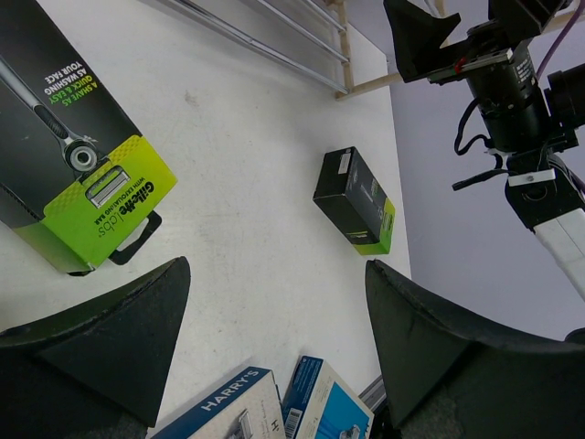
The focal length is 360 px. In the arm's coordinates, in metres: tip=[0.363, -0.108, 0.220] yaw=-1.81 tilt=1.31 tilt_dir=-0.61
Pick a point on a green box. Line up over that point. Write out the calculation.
Green box: pixel (84, 178)
Where the gripper would land: (70, 282)
Offset right in the picture ≈ -0.023 m (measured in the arm's xy plane; from this camera angle, the point appears right of the landing spot)
Offset up in the picture ≈ 0.064 m
Picture right, in the arm's axes = (cos(yaw), sin(yaw)) = (cos(-1.81), sin(-1.81)) = (-0.237, -0.972)
Picture up, in the arm's axes = (-sin(yaw), cos(yaw)) = (0.972, -0.237)
Move = offset right × picture right + offset up × picture up = -0.023 × (-0.237, -0.972) + 0.064 × (0.972, -0.237) = (0.068, 0.007) m
Goal = tip + move = (0.363, -0.108) + (0.068, 0.007) = (0.431, -0.101) m
Distance to move = √(0.068² + 0.007²) = 0.068 m
Lined up before the move (within 0.02 m)? 0.068 ≥ 0.02, so no
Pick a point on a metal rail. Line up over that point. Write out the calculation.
Metal rail: pixel (216, 22)
Where the gripper would land: (70, 282)
Offset right in the picture ≈ 0.099 m
Offset up in the picture ≈ 0.295 m
Picture right, in the arm's axes = (cos(yaw), sin(yaw)) = (cos(-1.81), sin(-1.81)) = (-0.237, -0.972)
Picture up, in the arm's axes = (-sin(yaw), cos(yaw)) = (0.972, -0.237)
Move = offset right × picture right + offset up × picture up = 0.099 × (-0.237, -0.972) + 0.295 × (0.972, -0.237) = (0.263, -0.166) m
Goal = tip + move = (0.363, -0.108) + (0.263, -0.166) = (0.626, -0.274) m
Distance to move = √(0.263² + (-0.166)²) = 0.311 m
Lined up before the move (within 0.02 m)? 0.311 ≥ 0.02, so no
